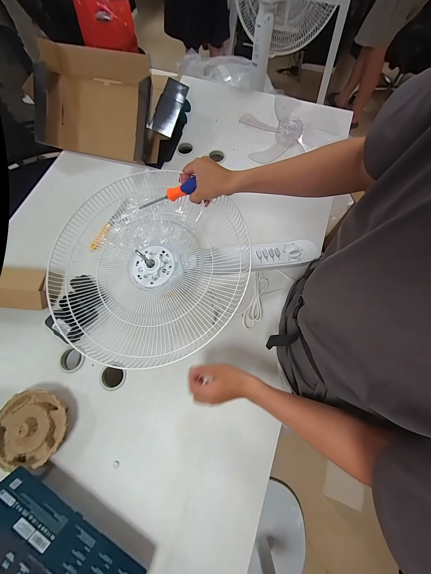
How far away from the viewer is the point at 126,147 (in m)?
0.866

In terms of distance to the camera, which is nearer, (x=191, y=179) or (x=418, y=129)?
(x=418, y=129)

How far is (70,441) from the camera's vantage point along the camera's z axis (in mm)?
530

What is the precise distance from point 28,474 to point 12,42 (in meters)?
1.416

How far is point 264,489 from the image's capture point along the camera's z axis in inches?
19.07

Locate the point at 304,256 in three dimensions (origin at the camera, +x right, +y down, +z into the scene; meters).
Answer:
(0.243, -0.083, 0.615)

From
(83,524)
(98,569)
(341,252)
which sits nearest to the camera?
(341,252)

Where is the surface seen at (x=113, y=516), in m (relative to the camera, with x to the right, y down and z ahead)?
(-0.215, 0.483, 0.475)

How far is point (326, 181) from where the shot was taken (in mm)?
409

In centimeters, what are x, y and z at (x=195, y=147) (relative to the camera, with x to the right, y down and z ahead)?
(-7.3, -51.7, 83.7)

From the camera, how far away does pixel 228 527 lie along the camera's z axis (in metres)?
0.456

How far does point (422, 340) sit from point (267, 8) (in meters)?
1.178

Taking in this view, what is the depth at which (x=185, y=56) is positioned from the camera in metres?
1.390

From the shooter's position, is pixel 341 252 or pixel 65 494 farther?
pixel 65 494

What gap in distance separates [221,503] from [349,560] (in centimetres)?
111.1

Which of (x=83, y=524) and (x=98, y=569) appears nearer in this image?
(x=98, y=569)

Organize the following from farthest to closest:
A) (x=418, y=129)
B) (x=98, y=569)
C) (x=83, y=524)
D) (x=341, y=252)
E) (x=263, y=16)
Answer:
(x=263, y=16), (x=83, y=524), (x=98, y=569), (x=341, y=252), (x=418, y=129)

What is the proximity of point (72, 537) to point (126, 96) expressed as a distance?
1149mm

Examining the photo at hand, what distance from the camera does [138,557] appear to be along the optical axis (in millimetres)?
440

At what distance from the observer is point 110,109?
2.539ft

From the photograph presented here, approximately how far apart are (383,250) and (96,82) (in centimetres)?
95.2

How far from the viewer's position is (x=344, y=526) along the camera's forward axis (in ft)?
3.629

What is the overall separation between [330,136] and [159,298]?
0.854m
